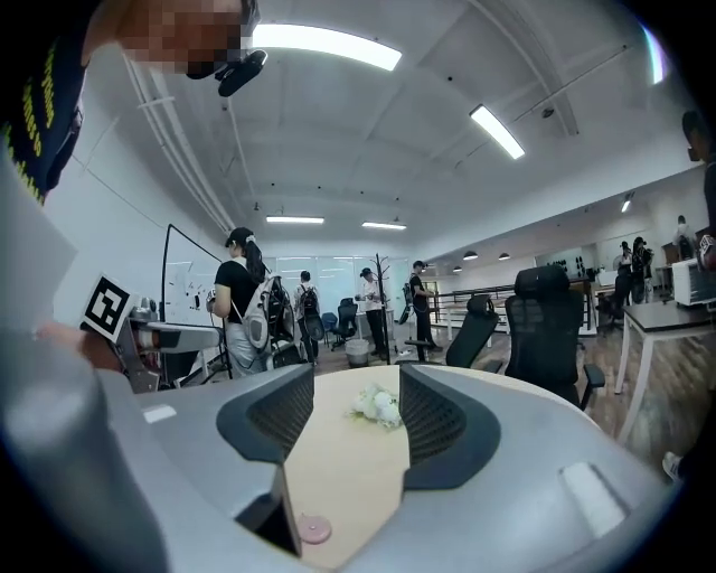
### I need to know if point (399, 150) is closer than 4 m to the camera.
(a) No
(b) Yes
b

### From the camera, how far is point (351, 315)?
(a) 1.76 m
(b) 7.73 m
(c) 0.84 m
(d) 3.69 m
d

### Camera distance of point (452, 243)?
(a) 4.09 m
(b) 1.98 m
a

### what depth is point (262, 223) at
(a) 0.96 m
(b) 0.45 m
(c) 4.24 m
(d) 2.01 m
c

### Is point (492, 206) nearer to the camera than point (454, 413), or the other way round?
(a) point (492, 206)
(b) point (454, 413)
b

